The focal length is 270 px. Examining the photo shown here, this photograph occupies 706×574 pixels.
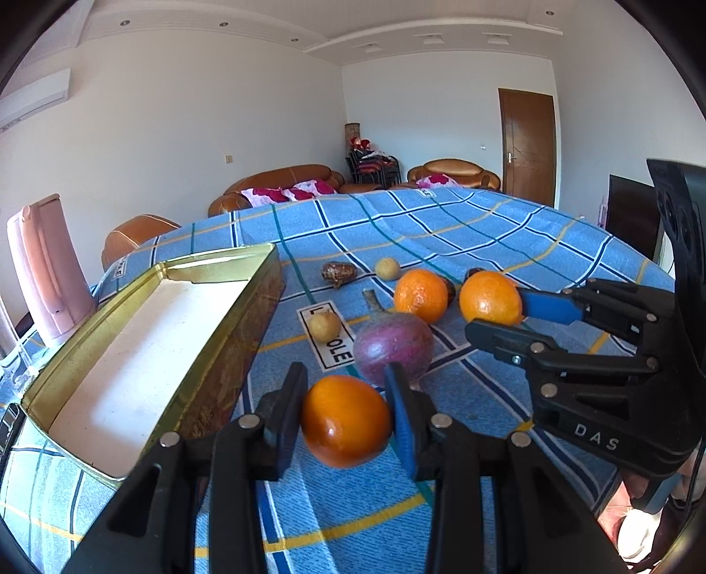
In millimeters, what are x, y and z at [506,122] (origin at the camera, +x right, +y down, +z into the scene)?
(2383, -2647, 2788)

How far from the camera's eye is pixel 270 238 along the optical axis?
0.41 meters

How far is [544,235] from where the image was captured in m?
0.34

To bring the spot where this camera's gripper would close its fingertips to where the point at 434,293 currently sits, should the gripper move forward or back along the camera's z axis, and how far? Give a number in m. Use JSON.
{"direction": "forward", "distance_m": 0.073}

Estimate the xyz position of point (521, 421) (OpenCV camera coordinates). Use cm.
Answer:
(10.7, 7.3, 12.6)

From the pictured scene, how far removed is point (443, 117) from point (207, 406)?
4.47m

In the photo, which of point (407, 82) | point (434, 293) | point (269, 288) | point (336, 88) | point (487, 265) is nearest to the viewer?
point (434, 293)

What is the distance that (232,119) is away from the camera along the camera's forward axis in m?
2.30

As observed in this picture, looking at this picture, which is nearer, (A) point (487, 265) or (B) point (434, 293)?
(B) point (434, 293)

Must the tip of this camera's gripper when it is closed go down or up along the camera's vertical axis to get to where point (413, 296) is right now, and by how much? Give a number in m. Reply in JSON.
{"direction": "up", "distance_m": 0.039}

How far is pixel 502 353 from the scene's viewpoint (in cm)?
11.7

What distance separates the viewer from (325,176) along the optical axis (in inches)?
130.92

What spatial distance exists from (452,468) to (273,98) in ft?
12.48

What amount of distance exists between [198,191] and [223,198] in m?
0.30

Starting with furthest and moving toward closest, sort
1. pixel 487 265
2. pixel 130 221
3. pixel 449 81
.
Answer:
1. pixel 449 81
2. pixel 130 221
3. pixel 487 265

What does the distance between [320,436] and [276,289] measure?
21.8 cm

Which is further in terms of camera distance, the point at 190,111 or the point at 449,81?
the point at 449,81

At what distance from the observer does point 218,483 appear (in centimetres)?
4.9

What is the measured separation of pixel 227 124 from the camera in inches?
89.25

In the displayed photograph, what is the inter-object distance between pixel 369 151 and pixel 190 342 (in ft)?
13.83

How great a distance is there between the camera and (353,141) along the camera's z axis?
3730mm

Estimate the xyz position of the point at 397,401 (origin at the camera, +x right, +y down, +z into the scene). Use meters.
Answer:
(0.019, 0.035, 0.090)

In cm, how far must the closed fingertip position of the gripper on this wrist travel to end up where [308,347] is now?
8.8

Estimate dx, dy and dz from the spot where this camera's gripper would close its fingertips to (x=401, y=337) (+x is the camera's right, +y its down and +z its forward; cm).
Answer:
(3.2, -1.5, 1.7)

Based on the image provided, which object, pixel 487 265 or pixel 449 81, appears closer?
pixel 487 265

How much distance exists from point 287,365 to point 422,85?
4.62 metres

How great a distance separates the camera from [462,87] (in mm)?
2797
